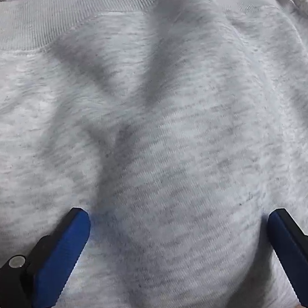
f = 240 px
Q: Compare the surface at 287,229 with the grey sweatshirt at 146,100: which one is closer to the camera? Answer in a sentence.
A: Looking at the surface at 287,229 and the grey sweatshirt at 146,100, the camera sits closer to the surface at 287,229.
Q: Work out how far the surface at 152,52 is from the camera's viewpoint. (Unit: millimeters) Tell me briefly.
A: The depth of the surface at 152,52 is 141mm.
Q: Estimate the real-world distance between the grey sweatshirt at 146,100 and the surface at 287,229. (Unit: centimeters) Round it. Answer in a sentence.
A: The estimated distance from the surface at 287,229 to the grey sweatshirt at 146,100 is 9cm.
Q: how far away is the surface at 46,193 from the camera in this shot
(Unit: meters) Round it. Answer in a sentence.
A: In this image, the depth of the surface at 46,193 is roughly 0.11m.
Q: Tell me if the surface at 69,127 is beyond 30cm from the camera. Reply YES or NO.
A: NO
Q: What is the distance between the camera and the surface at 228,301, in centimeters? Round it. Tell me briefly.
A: The surface at 228,301 appears at a camera distance of 10cm.
